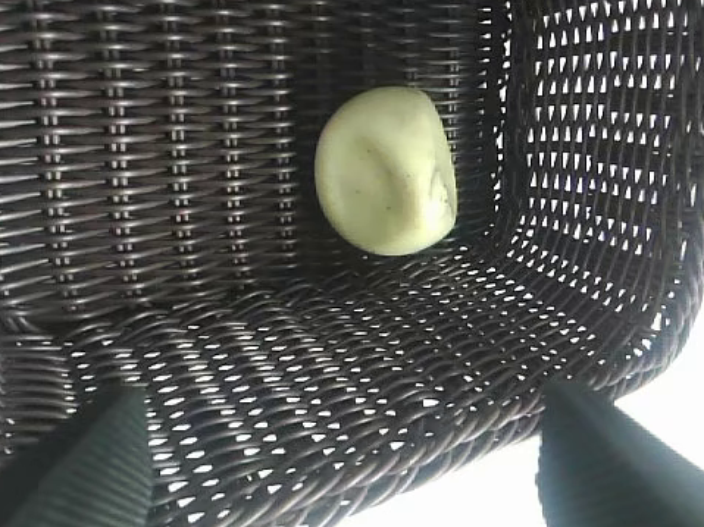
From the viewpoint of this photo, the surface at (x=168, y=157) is 269 mm away.
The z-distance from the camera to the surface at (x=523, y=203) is 356 mm.
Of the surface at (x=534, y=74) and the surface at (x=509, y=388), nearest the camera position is the surface at (x=509, y=388).
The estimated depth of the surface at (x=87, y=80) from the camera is 247 mm.
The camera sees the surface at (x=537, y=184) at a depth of 348 mm.
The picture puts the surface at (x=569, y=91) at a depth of 326 mm.
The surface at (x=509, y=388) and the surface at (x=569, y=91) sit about 138 mm from each other.
